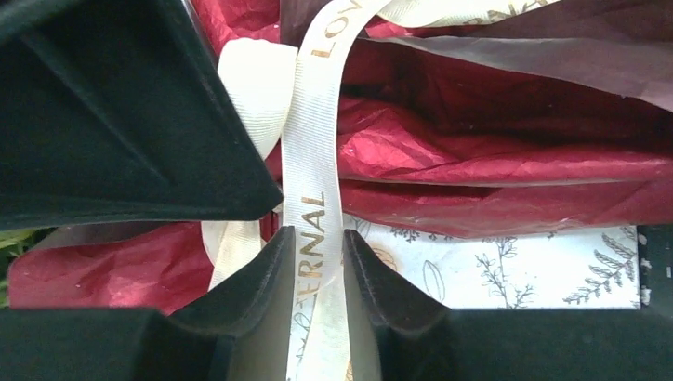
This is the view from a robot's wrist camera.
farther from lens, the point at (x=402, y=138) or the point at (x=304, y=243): The point at (x=304, y=243)
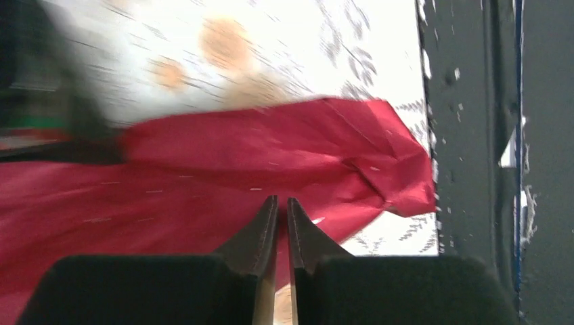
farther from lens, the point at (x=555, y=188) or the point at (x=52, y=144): The point at (x=555, y=188)
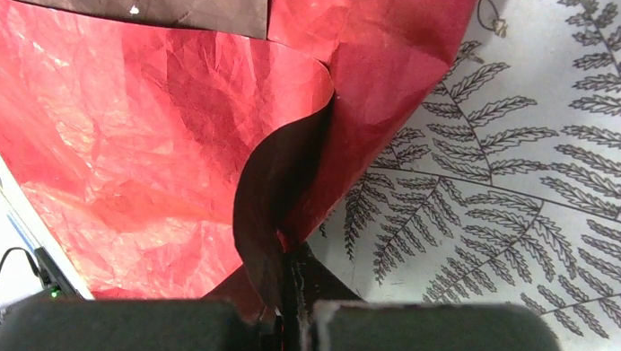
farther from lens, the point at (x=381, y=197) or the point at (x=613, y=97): The point at (x=381, y=197)
